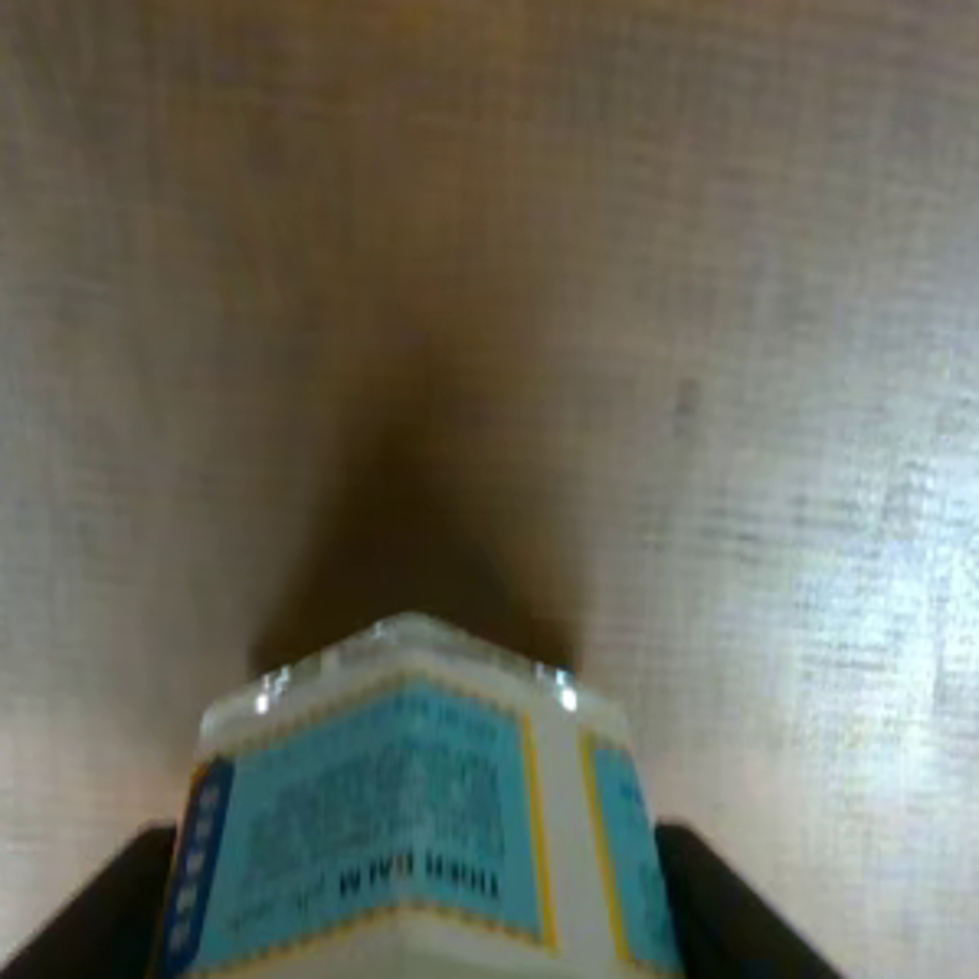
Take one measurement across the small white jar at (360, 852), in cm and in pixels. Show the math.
True size ≈ 3.7 cm
Opposite edges: (175, 852), (656, 852)
Size in the image = 656 − 175 = 481 px
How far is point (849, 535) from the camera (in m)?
0.09
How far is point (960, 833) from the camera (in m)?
0.12
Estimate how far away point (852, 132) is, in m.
0.07
